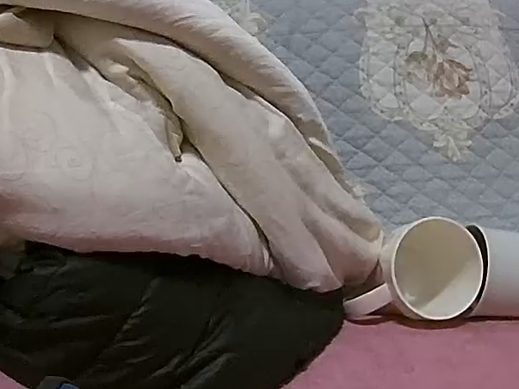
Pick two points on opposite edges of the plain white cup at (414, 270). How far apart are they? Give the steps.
True span ≈ 7.6 cm
Edge pixels: (413, 318), (417, 220)
Span in pixels = √((417 − 413)² + (318 − 220)²) = 98 px
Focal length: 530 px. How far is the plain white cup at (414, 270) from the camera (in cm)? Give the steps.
Depth = focal length × true span ÷ span in pixels = 530 × 7.6 ÷ 98 = 41.1 cm
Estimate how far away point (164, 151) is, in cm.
27.9
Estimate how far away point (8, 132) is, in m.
0.231
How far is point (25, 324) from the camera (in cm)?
25.5
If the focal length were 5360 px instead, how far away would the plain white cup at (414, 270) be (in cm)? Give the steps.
Depth = focal length × true span ÷ span in pixels = 5360 × 7.6 ÷ 98 = 415.7 cm
